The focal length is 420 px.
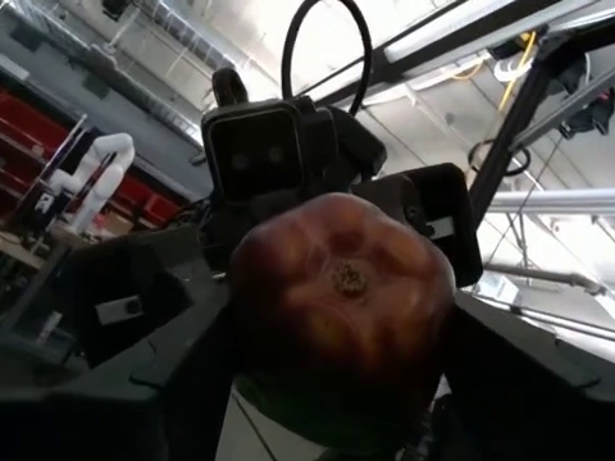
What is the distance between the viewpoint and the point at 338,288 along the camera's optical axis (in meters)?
0.087

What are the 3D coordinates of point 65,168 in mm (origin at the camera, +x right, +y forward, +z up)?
(-1863, 3155, 479)

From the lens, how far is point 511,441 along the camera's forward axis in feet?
0.239

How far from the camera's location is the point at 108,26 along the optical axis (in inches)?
153.00

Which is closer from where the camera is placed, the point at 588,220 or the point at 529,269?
the point at 588,220

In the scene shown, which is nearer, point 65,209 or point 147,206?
point 65,209

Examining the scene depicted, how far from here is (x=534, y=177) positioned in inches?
120.14

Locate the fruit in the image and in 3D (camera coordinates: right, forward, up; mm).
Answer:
(340, 288), at (7, 87, -12)

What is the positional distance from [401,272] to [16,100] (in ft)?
12.816

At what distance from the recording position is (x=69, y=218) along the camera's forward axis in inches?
85.43

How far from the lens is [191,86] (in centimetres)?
421.3

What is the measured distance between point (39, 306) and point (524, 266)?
3790 millimetres

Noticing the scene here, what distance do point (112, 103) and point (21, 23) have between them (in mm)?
1016

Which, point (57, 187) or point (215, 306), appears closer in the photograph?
point (215, 306)

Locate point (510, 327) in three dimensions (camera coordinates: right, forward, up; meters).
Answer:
(0.039, 0.080, -0.019)

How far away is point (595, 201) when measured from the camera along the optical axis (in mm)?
2684

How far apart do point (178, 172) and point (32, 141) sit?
1554 mm

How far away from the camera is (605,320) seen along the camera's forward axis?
3609 millimetres
